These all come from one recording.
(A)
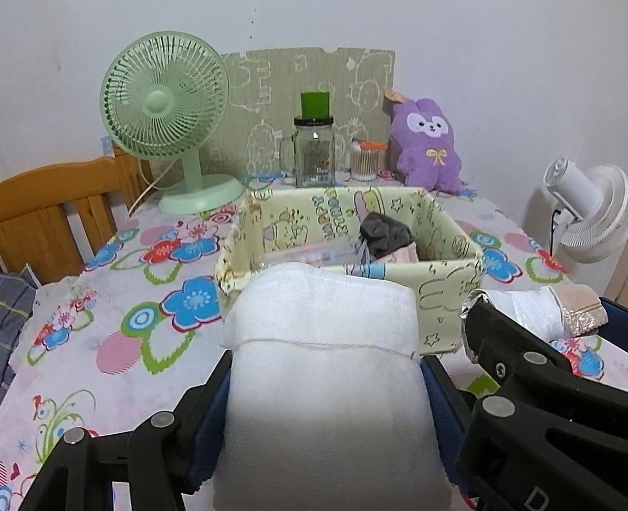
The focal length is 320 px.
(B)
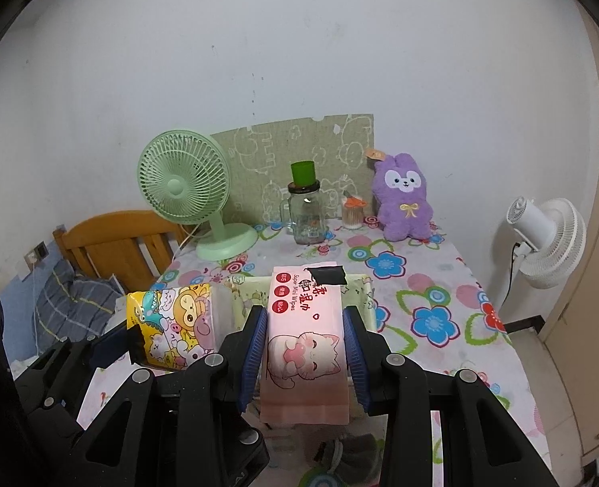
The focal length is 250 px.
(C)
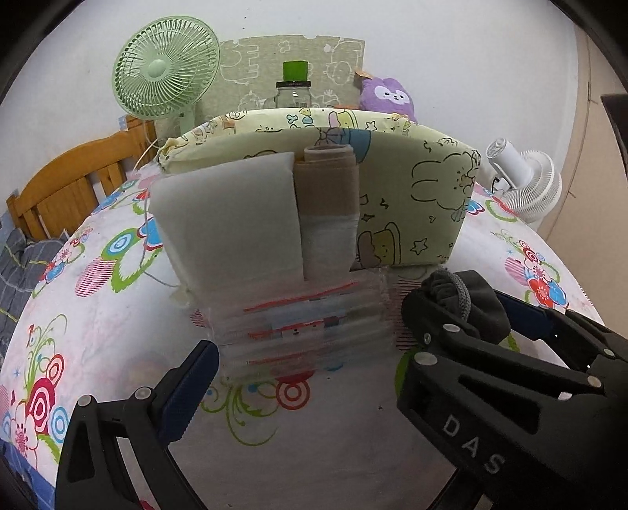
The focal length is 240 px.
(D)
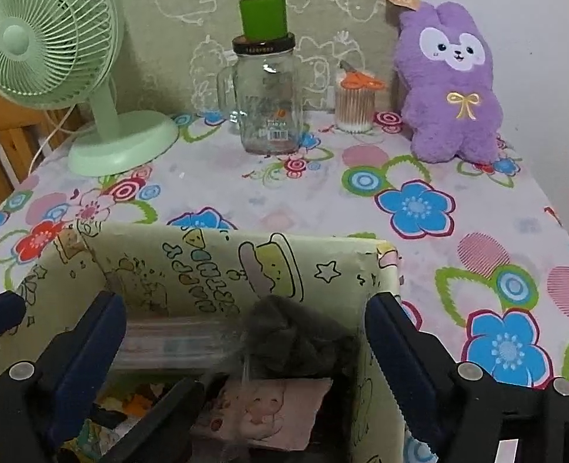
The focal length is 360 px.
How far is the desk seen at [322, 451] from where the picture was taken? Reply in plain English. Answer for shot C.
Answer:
The desk seen at [322, 451] sits about 3.5 in away.
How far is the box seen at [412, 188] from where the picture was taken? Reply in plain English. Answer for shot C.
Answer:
4.9 in from the camera.
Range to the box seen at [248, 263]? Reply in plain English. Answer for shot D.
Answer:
Maybe 7.6 in.
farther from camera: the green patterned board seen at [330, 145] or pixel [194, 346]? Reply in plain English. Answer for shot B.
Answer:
The green patterned board seen at [330, 145] is the farther one.
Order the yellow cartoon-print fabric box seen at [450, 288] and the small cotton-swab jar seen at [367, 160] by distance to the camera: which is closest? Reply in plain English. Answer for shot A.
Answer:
The yellow cartoon-print fabric box is closer.
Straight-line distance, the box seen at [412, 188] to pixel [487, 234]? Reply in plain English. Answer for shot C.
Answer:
Close to 6.9 in.
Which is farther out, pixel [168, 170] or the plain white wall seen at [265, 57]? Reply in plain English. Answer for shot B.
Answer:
That's the plain white wall seen at [265, 57].
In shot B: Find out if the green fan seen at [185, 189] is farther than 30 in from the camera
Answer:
No
